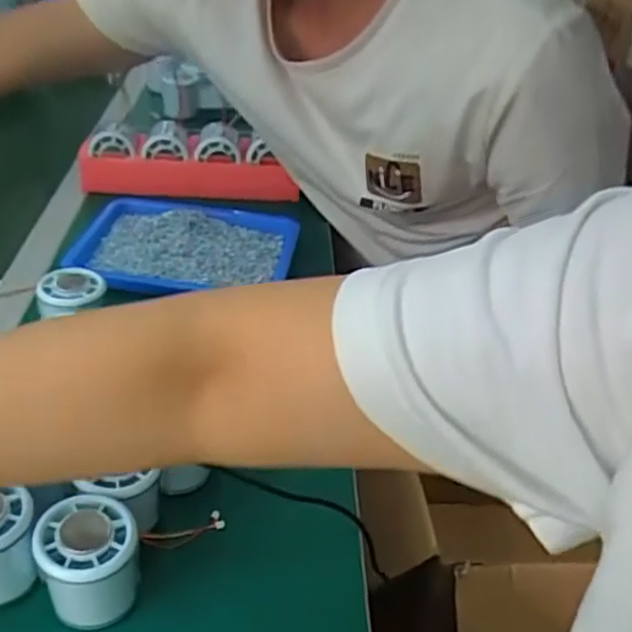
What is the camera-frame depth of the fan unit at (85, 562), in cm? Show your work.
Edge pixels: (85, 494), (85, 630)
True size across the view ≈ 8.0 cm
Size in pixels = 630 - 494 = 136 px
Focal length ≈ 710 px
Depth = focal length * true size / size in pixels = 710 * 8.0 / 136 = 41.8 cm
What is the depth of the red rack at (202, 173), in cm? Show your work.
Edge pixels: (78, 164), (288, 175)
True size across the view ≈ 27.2 cm
Size in pixels = sqrt((288 - 78)^2 + (175 - 164)^2) = 210 px
Depth = focal length * true size / size in pixels = 710 * 27.2 / 210 = 92.0 cm
